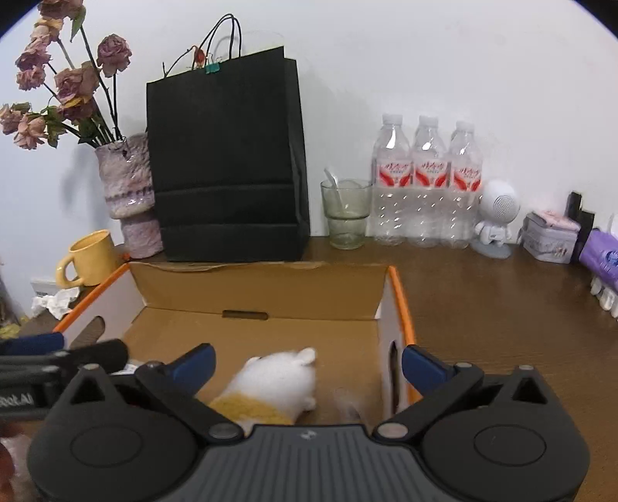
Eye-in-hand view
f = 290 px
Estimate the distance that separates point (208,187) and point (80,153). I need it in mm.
approx. 484 mm
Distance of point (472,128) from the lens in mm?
approx. 375 mm
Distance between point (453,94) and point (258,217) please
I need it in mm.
approx. 398 mm
